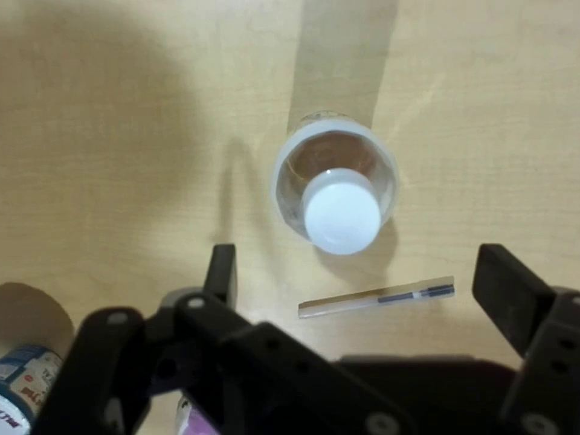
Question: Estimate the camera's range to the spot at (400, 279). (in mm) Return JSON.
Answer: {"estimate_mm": 406}

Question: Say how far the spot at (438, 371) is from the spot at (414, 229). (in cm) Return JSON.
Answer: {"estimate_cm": 30.7}

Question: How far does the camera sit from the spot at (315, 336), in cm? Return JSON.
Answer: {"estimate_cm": 42.4}

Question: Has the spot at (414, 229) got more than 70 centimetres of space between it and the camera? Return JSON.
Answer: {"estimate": false}

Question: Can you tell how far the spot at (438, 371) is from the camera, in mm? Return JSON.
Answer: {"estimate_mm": 95}

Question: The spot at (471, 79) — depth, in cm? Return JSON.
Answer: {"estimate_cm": 35.6}

